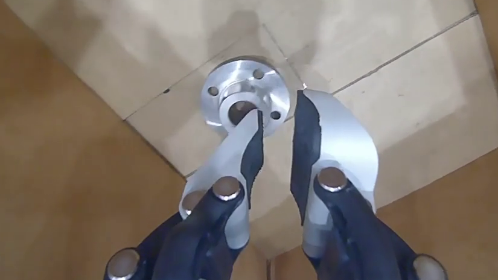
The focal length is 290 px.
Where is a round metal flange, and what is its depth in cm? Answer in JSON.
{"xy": [242, 85], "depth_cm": 17.4}
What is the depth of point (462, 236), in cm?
18.0
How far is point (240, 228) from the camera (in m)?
0.088
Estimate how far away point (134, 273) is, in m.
0.068
